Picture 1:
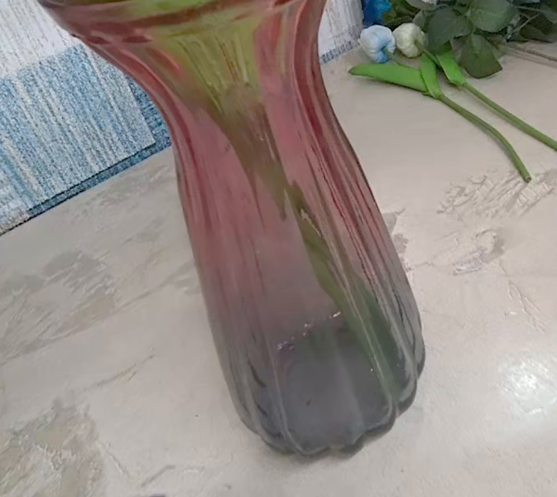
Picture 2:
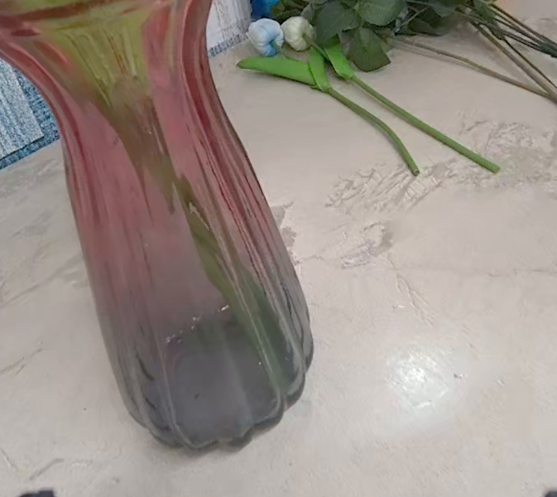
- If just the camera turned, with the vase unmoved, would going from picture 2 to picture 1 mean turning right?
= no
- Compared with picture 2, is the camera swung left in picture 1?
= yes
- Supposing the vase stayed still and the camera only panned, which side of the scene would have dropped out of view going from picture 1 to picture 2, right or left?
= left
